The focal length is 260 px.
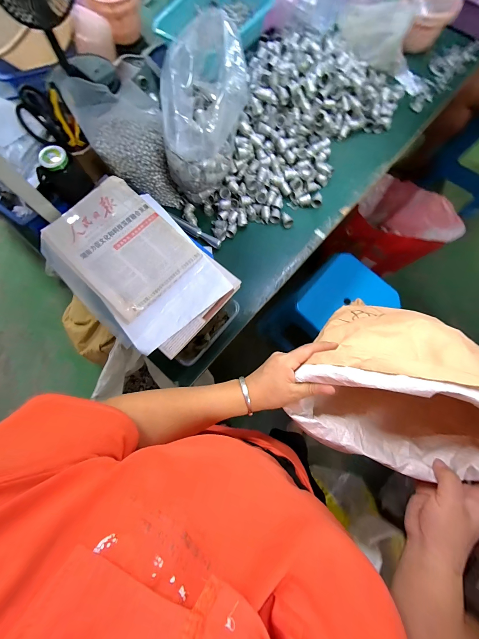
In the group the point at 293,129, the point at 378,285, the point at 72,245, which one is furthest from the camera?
the point at 378,285

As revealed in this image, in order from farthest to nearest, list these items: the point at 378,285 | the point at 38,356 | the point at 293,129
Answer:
the point at 38,356, the point at 378,285, the point at 293,129

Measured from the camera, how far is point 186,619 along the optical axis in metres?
0.12

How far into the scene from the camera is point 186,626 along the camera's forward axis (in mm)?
118

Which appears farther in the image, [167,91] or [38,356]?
[38,356]

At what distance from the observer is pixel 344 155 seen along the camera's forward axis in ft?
2.25

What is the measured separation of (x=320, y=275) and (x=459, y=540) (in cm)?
72.8

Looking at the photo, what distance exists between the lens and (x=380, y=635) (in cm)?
17.4

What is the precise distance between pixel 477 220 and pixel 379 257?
39.66 inches

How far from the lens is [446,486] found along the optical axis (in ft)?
0.93

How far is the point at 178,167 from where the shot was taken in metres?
0.51

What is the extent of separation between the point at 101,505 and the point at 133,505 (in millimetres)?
18

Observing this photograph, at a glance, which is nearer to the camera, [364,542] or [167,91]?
[167,91]

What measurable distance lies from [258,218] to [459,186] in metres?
1.40

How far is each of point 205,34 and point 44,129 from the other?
38.9 cm

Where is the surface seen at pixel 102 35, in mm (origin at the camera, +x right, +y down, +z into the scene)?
(-339, -699, 632)

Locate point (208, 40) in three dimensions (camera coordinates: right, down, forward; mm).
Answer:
(-55, -502, 461)

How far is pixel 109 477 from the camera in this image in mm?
166

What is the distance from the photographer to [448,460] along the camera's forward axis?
12.50 inches

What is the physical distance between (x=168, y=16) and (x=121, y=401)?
2.865 ft

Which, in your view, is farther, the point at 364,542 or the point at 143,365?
the point at 143,365

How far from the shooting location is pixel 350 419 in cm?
35.3

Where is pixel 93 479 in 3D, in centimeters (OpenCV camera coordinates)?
(-9.2, 10.0, 16.0)
